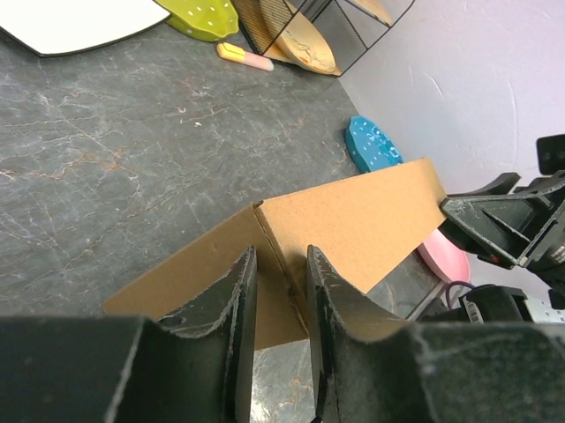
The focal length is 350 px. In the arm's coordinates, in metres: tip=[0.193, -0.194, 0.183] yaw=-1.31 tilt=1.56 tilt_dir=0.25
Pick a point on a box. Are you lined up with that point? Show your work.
Box: at (367, 219)
Where the gripper would land, going straight down: (283, 255)
Gap right in the picture ~ 0.060 m
Gap up in the picture ~ 0.047 m
Picture right, in the arm's axes = (cos(yaw), sin(yaw)) = (cos(-1.31), sin(-1.31)) = (0.258, -0.966)
Picture up, in the arm's axes = (-sin(yaw), cos(yaw)) = (0.966, 0.258)
Move = gap right * picture right + gap up * picture up = 0.060 * (0.258, -0.966) + 0.047 * (0.966, 0.258) = (0.061, -0.046) m
New position = tip + move = (0.193, -0.194) + (0.061, -0.046) = (0.254, -0.240) m
Distance to move = sqrt(0.061**2 + (-0.046)**2) = 0.076 m
Lined up (within 0.02 m)? 0.076 >= 0.02, so no
